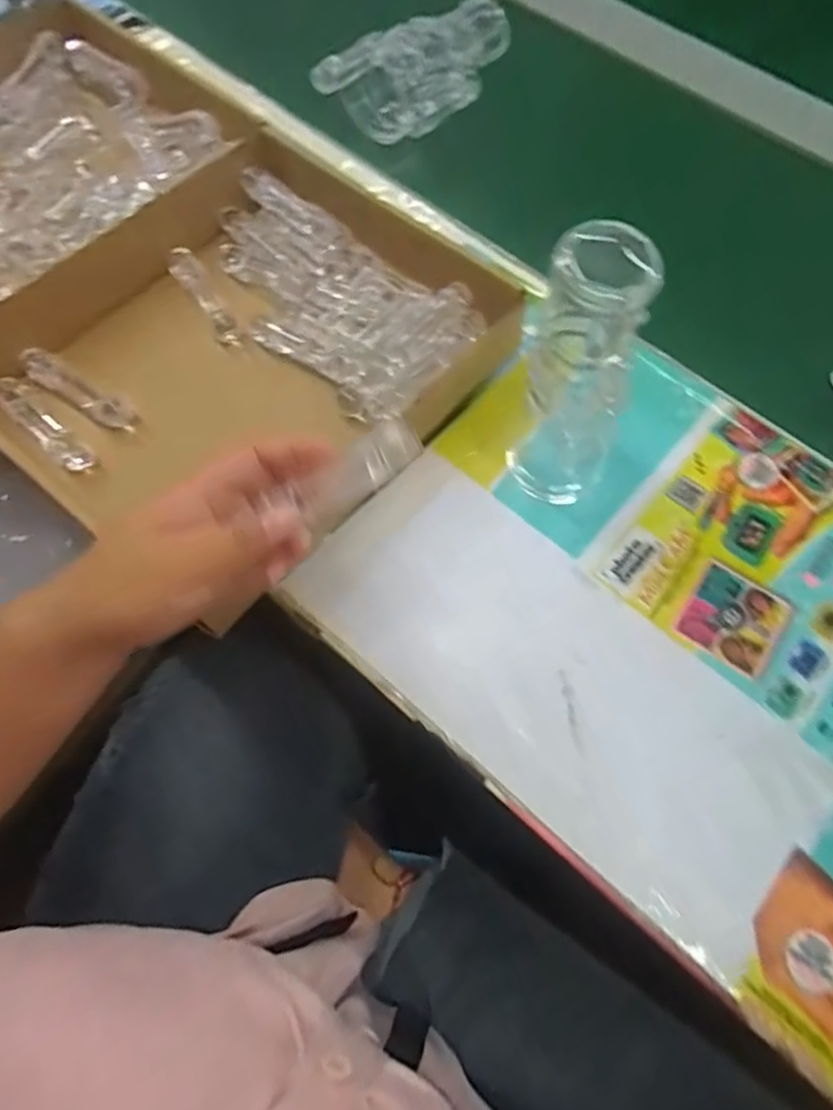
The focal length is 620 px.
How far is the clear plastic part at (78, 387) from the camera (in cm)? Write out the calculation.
Edges: (20, 354), (135, 428)
True size ~ 10.0 cm
Size in the image = sqrt((135 - 20)**2 + (428 - 354)**2) = 137 px
Distance from the camera = focal length * true size / size in the image = 620 * 10.0 / 137 = 45.3 cm
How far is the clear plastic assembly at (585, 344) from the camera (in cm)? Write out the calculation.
Edges: (622, 222), (531, 496)
True size ~ 17.1 cm
Size in the image = sqrt((622 - 531)**2 + (496 - 222)**2) = 289 px
Distance from the camera = focal length * true size / size in the image = 620 * 17.1 / 289 = 36.7 cm
